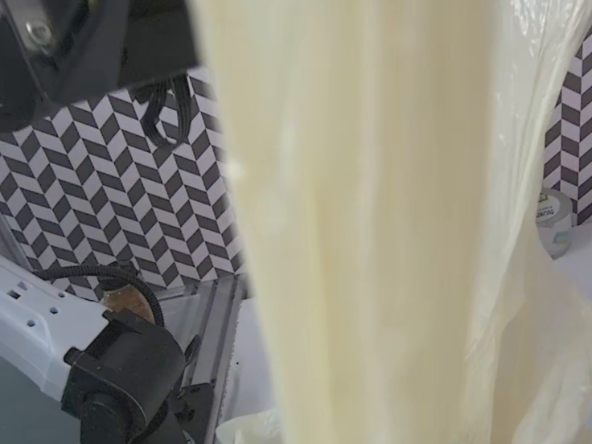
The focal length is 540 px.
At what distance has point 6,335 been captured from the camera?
0.433 meters

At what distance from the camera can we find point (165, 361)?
1.484 ft

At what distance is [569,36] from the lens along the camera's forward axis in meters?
0.161

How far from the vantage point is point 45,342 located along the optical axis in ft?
1.392

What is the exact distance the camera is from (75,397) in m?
0.436

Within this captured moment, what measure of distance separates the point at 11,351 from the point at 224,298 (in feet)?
1.070

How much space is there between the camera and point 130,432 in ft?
1.432

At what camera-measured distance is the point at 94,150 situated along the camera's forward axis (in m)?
0.721

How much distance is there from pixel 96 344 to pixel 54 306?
44 millimetres

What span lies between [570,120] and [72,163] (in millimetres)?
644

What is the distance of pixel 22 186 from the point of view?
0.743m

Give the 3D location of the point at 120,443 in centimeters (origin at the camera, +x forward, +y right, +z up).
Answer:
(43.9, -13.7, -16.9)

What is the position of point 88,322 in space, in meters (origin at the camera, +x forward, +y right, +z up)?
(0.444, -0.159, -0.078)

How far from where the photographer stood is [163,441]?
1.544 ft

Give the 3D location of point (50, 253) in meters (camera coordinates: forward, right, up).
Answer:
(0.785, -0.329, -0.047)
